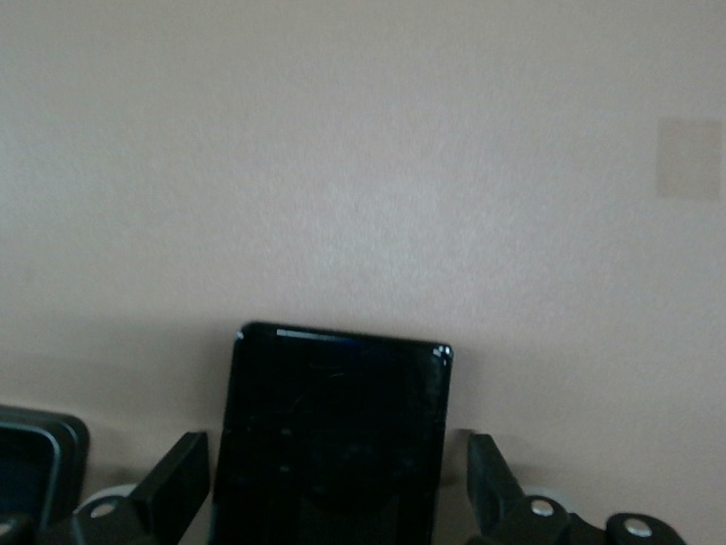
**What is the Euclidean distance between pixel (11, 402) and the small squarish black phone located at (335, 432)? Report lengths in centimeters. Reply in plain English.**
The Euclidean distance from pixel (11, 402) to the small squarish black phone located at (335, 432) measures 11.1 centimeters.

**What is the Euclidean distance between pixel (604, 501) and pixel (171, 495)? Report lengths in centimeters. Reply in plain English.**
The Euclidean distance from pixel (604, 501) to pixel (171, 495) measures 14.0 centimeters.

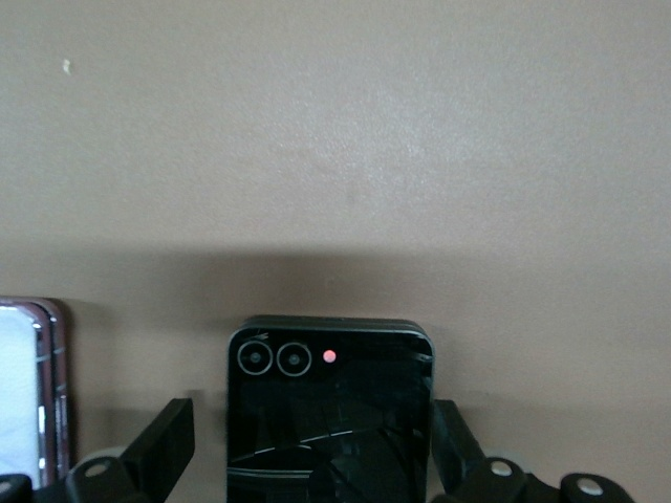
**What is the Euclidean distance between pixel (193, 481) and the pale lilac-white phone located at (26, 388)? Report lengths in centimeters. Reply in plain English.**
The Euclidean distance from pixel (193, 481) to the pale lilac-white phone located at (26, 388) measures 6.8 centimeters.

**What is the Euclidean distance between the small squarish black phone located at (330, 409) and pixel (103, 181)? Report lengths in centimeters. Reply in plain English.**
The Euclidean distance from the small squarish black phone located at (330, 409) to pixel (103, 181) measures 11.4 centimeters.

